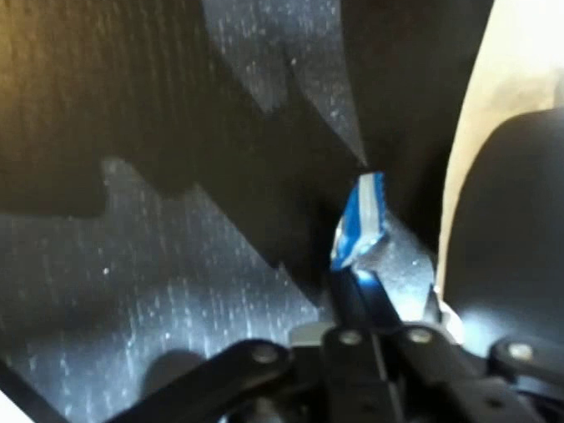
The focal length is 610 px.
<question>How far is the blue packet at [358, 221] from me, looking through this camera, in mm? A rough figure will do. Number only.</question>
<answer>174</answer>
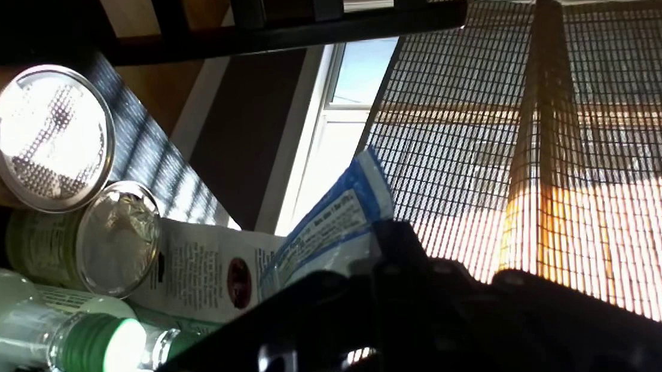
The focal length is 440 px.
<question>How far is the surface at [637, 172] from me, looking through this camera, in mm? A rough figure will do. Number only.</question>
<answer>1309</answer>
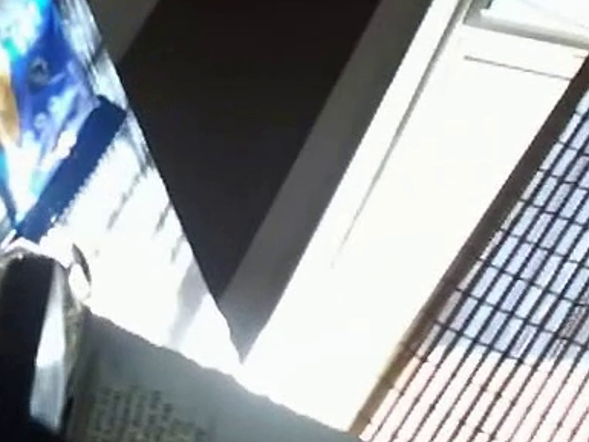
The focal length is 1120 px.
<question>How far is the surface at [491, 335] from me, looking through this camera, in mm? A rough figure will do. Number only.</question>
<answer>1407</answer>
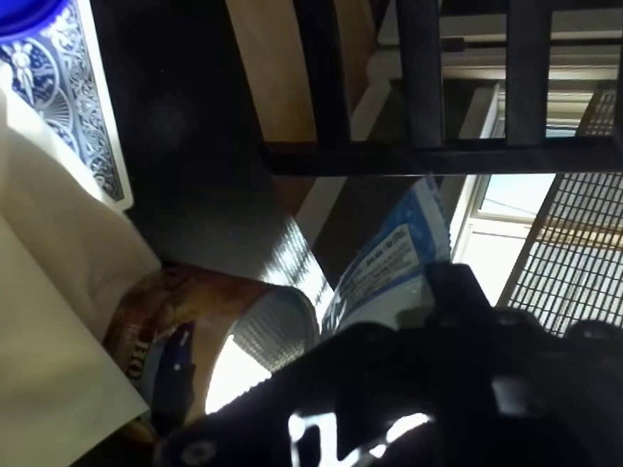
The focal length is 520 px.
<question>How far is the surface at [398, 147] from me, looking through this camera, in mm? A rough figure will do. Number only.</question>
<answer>704</answer>
